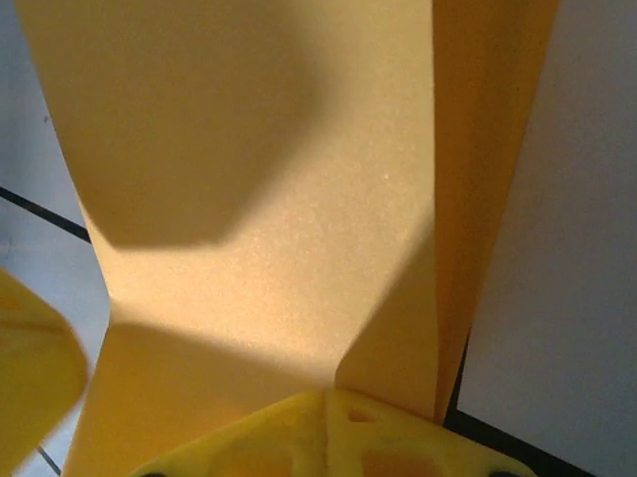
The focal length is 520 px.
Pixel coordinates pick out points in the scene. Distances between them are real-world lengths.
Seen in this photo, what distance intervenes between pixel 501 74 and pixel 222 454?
0.061 meters

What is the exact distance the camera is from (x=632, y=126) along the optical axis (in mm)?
58

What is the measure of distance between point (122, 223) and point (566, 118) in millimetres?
97

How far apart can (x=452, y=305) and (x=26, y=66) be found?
0.157m

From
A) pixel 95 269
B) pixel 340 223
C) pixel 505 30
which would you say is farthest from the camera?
pixel 95 269

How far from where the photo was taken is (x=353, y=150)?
0.076 m

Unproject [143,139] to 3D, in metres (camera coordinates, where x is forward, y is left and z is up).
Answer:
(0.108, 0.037, 0.021)

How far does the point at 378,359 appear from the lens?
84 mm

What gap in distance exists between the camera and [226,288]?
0.341 ft

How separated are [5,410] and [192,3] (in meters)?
0.078

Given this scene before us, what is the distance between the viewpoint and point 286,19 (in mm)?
77

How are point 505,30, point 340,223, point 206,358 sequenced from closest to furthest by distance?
point 505,30
point 340,223
point 206,358

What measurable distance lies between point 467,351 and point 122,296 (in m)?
0.089

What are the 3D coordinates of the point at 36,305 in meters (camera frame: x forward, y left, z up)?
(0.100, 0.055, -0.013)

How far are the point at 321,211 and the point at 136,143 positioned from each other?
0.050 metres

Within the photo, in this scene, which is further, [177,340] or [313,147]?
[177,340]

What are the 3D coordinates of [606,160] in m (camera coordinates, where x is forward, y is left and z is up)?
(0.061, -0.034, 0.009)

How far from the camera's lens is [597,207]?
6.2 centimetres

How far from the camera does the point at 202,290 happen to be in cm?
10.9

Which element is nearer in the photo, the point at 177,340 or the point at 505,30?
the point at 505,30

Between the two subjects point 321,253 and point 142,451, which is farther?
point 142,451

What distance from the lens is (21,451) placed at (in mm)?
94

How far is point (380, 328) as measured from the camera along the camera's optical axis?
0.269ft
